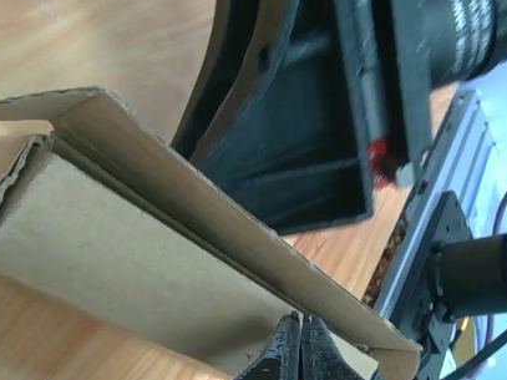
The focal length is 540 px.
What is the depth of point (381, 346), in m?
0.17
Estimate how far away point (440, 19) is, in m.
0.17
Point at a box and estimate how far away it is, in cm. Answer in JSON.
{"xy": [77, 208], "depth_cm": 10.6}
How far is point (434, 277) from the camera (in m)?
0.42
